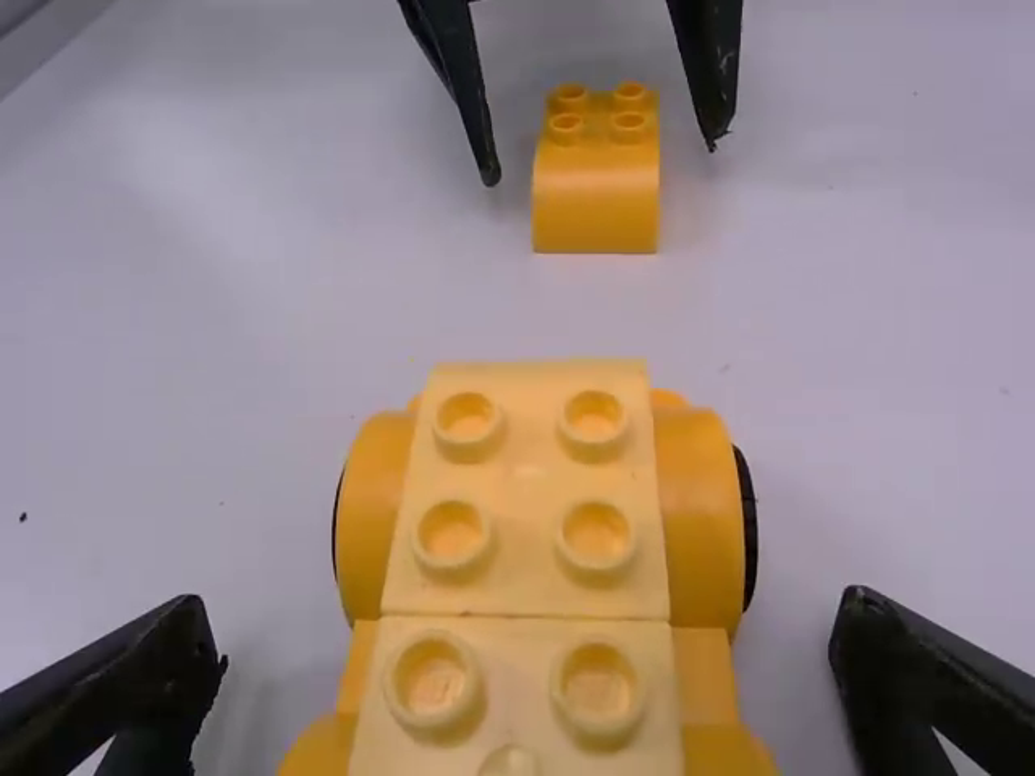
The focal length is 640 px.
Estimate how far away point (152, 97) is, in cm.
25.4
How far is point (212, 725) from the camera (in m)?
0.102
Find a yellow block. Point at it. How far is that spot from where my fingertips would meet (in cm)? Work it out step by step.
Where the fingertips would meet: pixel (524, 627), depth ≈ 9.5 cm
Yellow block: pixel (599, 154), depth ≈ 15.9 cm
Forward = object depth - fingertip depth = 15.9 - 9.5 = 6.4 cm
Right of the fingertips ≈ 1.9 cm
Down from the fingertips ≈ -9.5 cm
Distance = √(forward² + right² + down²) = √(6.4² + 1.9² + (-9.5)²) = 11.6 cm
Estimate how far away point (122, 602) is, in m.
0.117
